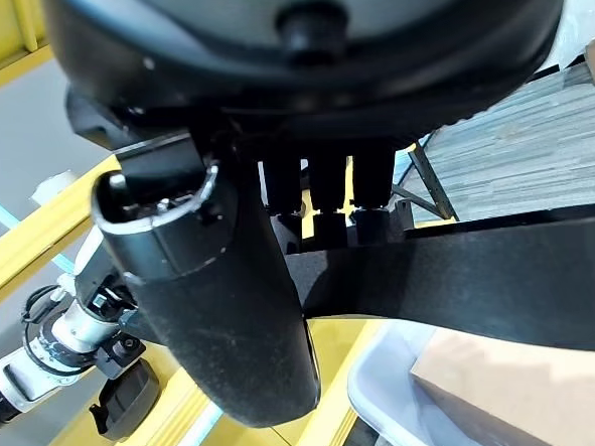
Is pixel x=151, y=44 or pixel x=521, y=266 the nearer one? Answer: Pixel x=151, y=44.
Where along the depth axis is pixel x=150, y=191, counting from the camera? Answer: About 6.1 centimetres.
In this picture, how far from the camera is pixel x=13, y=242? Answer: About 45.4 centimetres.
